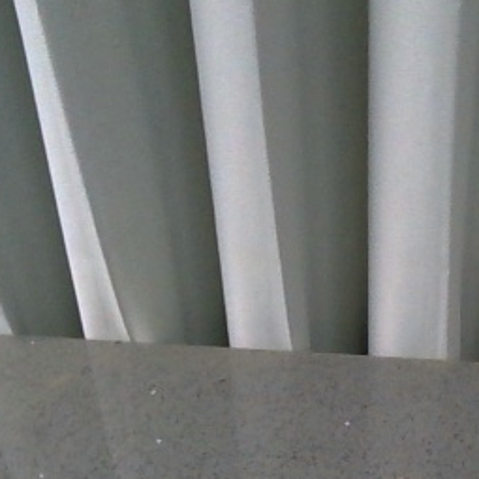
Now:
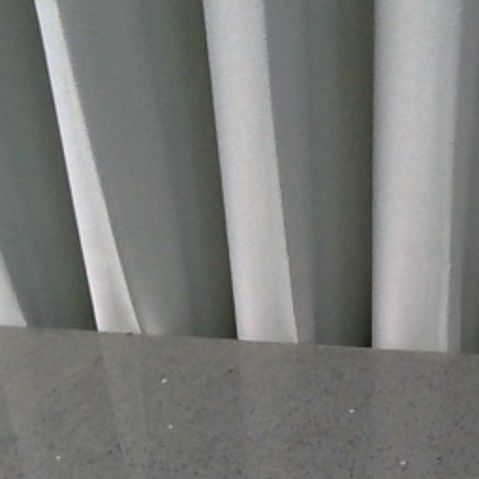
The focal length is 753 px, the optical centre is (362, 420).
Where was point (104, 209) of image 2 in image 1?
[89, 214]
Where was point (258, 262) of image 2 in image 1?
[250, 268]
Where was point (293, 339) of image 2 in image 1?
[287, 346]
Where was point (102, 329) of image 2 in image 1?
[89, 337]
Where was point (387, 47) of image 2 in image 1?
[382, 45]
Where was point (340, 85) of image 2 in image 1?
[334, 84]
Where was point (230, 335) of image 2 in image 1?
[221, 342]
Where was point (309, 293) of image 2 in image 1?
[303, 300]
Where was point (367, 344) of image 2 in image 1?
[363, 352]
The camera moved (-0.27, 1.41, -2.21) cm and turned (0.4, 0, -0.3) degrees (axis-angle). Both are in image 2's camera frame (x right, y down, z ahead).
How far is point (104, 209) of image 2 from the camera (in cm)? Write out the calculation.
Same point in image 1: (89, 214)
Lens distortion: small
With the camera's turn undone = (89, 214) rotated by (-0.4, 0, 0.3) degrees = (91, 218)
Shift in x = 91 - 104 = -13 px
Pixels from centre = 91 - 362 = -271 px
Depth = (focal length * move right - pixels from centre * move ahead) / shift = (753 * (-0.27) - (-271) * (-2.21)) / (-13) = (-203.31 - 598.91) / (-13) = -802.22 / (-13) = 61.7 cm
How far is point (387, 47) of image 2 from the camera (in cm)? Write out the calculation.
Same point in image 1: (382, 45)
Lens distortion: small
With the camera's turn undone = (382, 45) rotated by (-0.4, 0, 0.3) degrees = (384, 52)
Shift in y = 52 - 47 = 5 px, too small to triangulate
Estimated depth ~ 54.5 cm
